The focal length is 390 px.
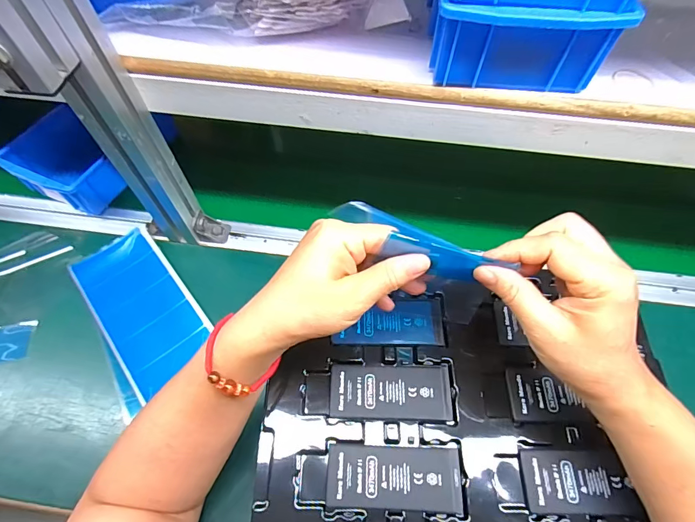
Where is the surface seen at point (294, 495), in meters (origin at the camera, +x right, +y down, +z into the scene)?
(-0.039, 0.171, 0.285)

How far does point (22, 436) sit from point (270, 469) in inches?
11.55

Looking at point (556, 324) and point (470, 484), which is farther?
point (470, 484)

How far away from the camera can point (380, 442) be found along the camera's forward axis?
310 millimetres

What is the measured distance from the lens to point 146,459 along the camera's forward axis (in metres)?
0.280

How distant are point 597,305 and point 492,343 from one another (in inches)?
5.05

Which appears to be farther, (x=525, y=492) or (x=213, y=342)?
(x=525, y=492)

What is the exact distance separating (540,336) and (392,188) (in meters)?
0.879

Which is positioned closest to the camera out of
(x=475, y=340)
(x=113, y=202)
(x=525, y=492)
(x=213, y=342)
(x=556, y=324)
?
(x=556, y=324)

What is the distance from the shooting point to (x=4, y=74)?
26.0 cm

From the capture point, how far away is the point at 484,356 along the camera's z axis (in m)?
0.337

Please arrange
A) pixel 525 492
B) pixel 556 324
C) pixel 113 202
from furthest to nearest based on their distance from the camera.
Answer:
pixel 113 202 → pixel 525 492 → pixel 556 324

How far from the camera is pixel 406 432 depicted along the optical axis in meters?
0.313

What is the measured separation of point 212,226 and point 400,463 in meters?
0.364

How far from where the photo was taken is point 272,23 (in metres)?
0.325

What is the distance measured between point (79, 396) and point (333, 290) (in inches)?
13.90

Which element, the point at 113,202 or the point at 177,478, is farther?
the point at 113,202

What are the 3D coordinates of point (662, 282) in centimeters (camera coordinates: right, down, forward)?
(39.9, 2.7, 49.4)

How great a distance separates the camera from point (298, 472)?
0.295m

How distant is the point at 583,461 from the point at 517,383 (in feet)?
0.229

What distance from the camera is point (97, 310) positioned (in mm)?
460

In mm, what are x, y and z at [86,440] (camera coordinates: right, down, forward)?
(-269, 185, 402)

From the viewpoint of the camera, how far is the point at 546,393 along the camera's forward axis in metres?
0.323
